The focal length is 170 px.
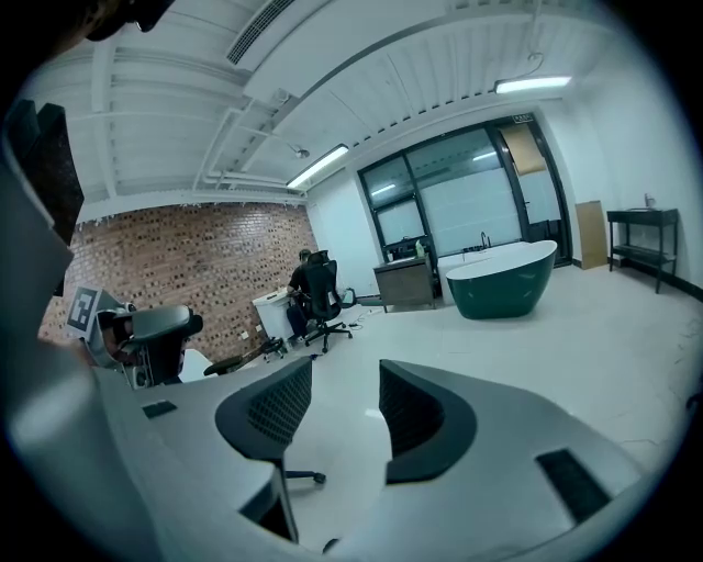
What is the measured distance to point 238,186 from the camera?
2248mm

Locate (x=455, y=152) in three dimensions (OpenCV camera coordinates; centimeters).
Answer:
(180.2, -216.3, 210.0)

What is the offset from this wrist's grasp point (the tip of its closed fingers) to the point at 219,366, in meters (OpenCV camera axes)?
(-0.658, 0.391, 0.562)

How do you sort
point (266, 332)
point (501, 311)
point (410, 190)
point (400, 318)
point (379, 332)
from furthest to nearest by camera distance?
1. point (410, 190)
2. point (266, 332)
3. point (400, 318)
4. point (379, 332)
5. point (501, 311)

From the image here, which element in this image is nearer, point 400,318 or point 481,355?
point 481,355

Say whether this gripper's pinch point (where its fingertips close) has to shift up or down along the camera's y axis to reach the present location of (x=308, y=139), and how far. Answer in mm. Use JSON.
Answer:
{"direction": "up", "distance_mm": 2093}

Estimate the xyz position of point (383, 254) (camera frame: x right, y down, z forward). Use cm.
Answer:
(70.1, -51.3, 322.3)

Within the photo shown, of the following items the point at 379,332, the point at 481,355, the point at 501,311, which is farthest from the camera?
the point at 379,332

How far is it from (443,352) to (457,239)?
2122mm

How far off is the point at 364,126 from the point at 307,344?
3.34 m

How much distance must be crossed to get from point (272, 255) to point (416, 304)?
2.47m

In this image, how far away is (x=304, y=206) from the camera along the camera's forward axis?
3502mm

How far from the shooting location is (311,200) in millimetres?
3405

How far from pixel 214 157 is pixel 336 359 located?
2694 mm

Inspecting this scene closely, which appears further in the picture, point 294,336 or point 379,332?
point 294,336

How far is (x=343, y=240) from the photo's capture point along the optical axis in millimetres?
3286

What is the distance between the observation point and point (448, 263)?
6.837 feet

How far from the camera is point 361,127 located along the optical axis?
2.01 metres

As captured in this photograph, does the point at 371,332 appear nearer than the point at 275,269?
Yes

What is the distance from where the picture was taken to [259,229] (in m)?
2.57

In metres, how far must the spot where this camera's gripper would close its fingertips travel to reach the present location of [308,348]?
2.23

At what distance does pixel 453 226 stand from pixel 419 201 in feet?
2.41

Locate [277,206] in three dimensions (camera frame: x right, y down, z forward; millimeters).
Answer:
(-1370, -1410, 2909)

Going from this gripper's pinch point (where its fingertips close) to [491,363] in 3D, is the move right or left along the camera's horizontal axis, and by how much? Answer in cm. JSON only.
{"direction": "right", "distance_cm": 107.1}

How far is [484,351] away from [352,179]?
317.7 cm

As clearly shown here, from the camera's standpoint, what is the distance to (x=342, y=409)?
101.8 cm

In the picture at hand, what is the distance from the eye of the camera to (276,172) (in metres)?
2.47
